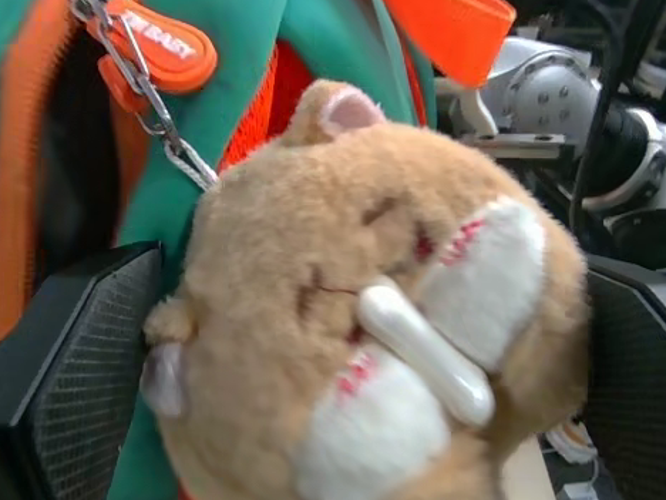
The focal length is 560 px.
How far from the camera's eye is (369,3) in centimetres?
14.2

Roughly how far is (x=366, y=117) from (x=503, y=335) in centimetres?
4.0

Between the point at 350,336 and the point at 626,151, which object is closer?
the point at 350,336

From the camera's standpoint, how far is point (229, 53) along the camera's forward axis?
0.104 metres

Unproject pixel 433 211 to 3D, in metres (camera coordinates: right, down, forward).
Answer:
(0.015, -0.006, 0.084)

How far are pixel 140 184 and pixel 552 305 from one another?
0.230ft

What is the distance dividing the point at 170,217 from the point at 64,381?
0.127 feet

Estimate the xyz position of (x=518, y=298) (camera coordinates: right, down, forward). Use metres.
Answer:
(0.027, 0.007, 0.082)

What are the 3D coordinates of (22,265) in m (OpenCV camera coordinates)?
(-0.056, 0.003, 0.100)

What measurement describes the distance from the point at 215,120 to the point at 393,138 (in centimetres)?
3.5

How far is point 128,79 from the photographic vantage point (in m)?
0.096

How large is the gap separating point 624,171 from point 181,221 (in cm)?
26.8

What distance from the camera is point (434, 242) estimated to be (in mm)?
84

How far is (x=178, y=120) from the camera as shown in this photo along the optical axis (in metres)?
0.101

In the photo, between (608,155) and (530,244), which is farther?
(608,155)

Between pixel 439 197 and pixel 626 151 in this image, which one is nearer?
pixel 439 197

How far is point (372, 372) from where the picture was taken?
79 millimetres

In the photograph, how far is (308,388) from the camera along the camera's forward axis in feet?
0.260

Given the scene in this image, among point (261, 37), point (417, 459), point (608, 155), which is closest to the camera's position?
point (417, 459)

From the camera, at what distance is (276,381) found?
0.264ft

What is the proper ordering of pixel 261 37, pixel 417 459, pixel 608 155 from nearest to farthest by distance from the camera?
pixel 417 459 → pixel 261 37 → pixel 608 155

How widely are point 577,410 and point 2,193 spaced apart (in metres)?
0.101

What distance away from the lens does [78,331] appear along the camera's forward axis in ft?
0.216
